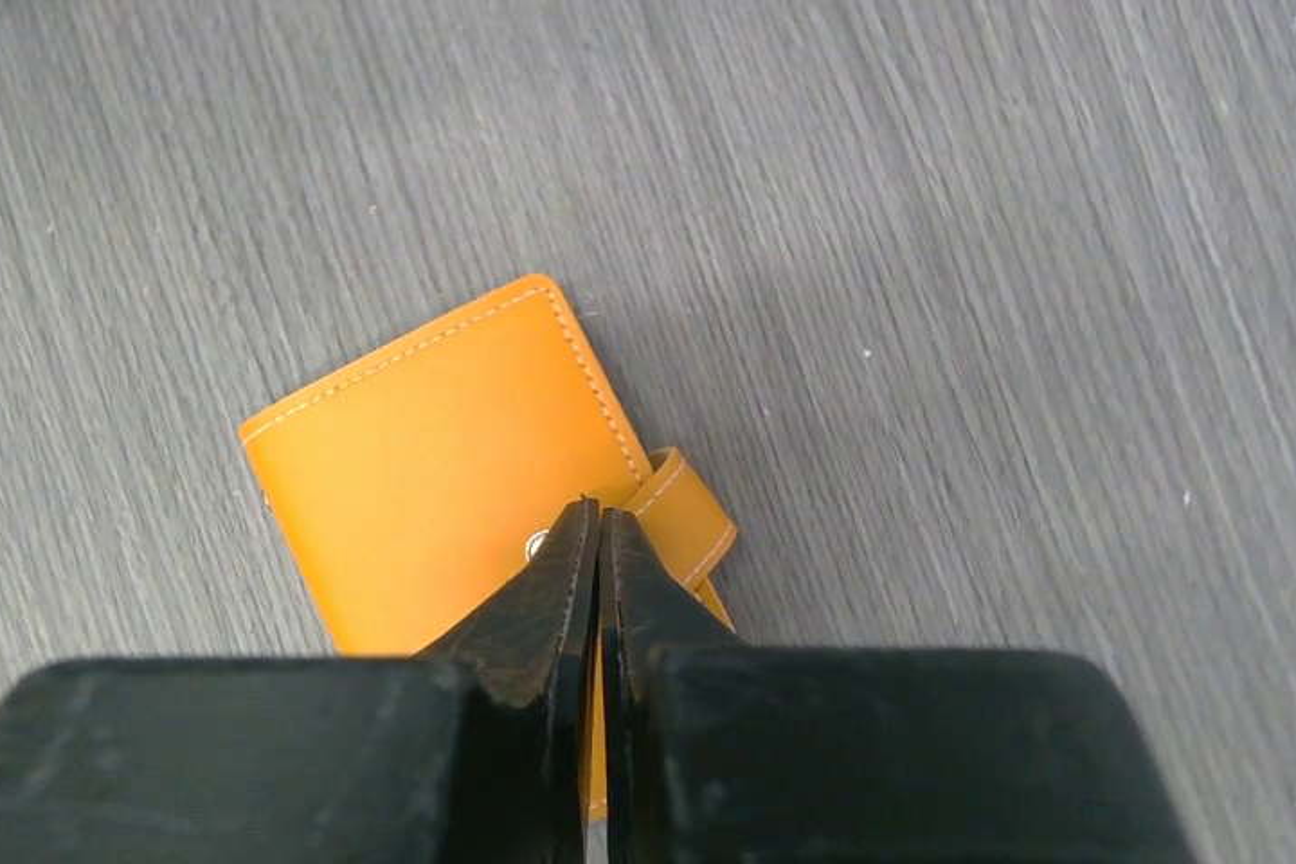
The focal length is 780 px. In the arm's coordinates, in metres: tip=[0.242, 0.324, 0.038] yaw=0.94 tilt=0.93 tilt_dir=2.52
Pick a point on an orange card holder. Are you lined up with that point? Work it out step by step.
Orange card holder: at (429, 454)
Going straight down, the gripper lands at: (599, 515)
Error right in the picture ≈ -0.033 m
Error up in the picture ≈ 0.013 m
Picture right, in the arm's axes = (cos(yaw), sin(yaw)) = (cos(0.94), sin(0.94)) = (0.590, 0.808)
Picture up, in the arm's axes = (-sin(yaw), cos(yaw)) = (-0.808, 0.590)
Move = error right · picture right + error up · picture up = -0.033 · (0.590, 0.808) + 0.013 · (-0.808, 0.590) = (-0.030, -0.019) m
Target = tip + move = (0.242, 0.324) + (-0.030, -0.019) = (0.212, 0.305) m
Distance to move = √((-0.030)² + (-0.019)²) = 0.036 m
Lined up (within 0.02 m)? 0.036 ≥ 0.02, so no
